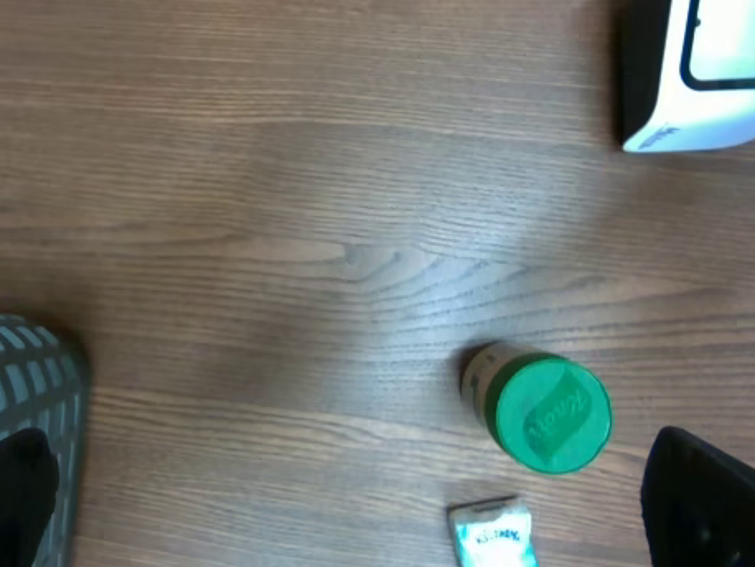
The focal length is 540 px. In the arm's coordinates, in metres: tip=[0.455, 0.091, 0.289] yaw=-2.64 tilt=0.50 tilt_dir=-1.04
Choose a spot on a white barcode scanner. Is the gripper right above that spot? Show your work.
White barcode scanner: pixel (719, 28)
Spot straight below the gripper: (320, 336)
Error right in the image ≈ 0.231 m
Error up in the image ≈ 0.187 m
Image right, in the arm's axes = (cos(yaw), sin(yaw)) = (cos(-2.64), sin(-2.64)) = (-0.877, -0.481)
Image up, in the arm's axes = (-sin(yaw), cos(yaw)) = (0.481, -0.877)
Move = error right × image right + error up × image up = 0.231 × (-0.877, -0.481) + 0.187 × (0.481, -0.877) = (-0.113, -0.275) m
Goal = tip + move = (0.455, 0.091) + (-0.113, -0.275) = (0.342, -0.184) m
Distance to move = √((-0.113)² + (-0.275)²) = 0.297 m
Lined up (within 0.02 m)? 0.297 ≥ 0.02, so no
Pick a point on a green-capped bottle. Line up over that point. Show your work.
Green-capped bottle: pixel (536, 394)
Spot straight below the gripper: (320, 336)
Error right in the image ≈ 0.121 m
Error up in the image ≈ -0.025 m
Image right, in the arm's axes = (cos(yaw), sin(yaw)) = (cos(-2.64), sin(-2.64)) = (-0.877, -0.481)
Image up, in the arm's axes = (-sin(yaw), cos(yaw)) = (0.481, -0.877)
Move = error right × image right + error up × image up = 0.121 × (-0.877, -0.481) + (-0.025) × (0.481, -0.877) = (-0.118, -0.036) m
Goal = tip + move = (0.455, 0.091) + (-0.118, -0.036) = (0.337, 0.055) m
Distance to move = √((-0.118)² + (-0.036)²) = 0.123 m
Lined up before the move (within 0.02 m)? 0.123 ≥ 0.02, so no
